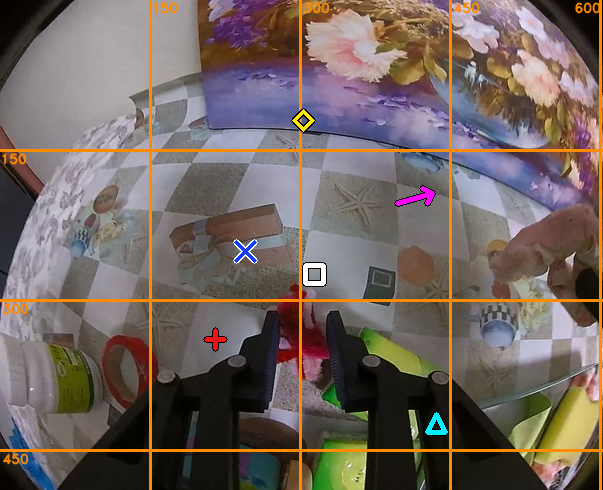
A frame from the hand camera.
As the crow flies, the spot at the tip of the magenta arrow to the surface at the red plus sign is 21 centimetres.
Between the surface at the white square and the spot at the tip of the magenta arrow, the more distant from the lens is the spot at the tip of the magenta arrow.
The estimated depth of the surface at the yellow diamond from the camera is 20 centimetres.
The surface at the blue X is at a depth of 16 centimetres.
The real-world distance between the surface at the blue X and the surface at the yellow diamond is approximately 15 centimetres.
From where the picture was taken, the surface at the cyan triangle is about 5 centimetres away.
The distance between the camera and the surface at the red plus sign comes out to 14 centimetres.
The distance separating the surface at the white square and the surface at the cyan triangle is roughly 12 centimetres.
